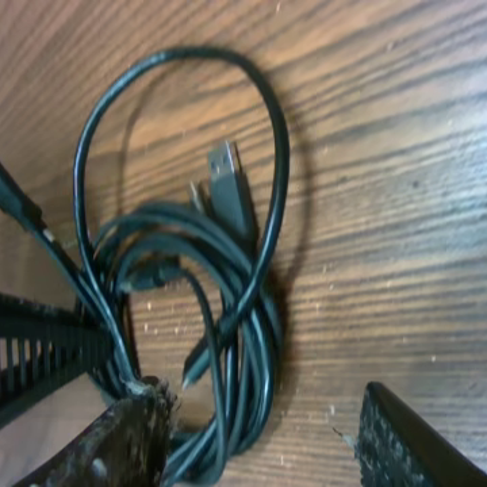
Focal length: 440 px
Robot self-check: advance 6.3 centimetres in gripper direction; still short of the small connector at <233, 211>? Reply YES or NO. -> YES.
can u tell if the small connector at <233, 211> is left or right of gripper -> Left for the small connector at <233, 211>.
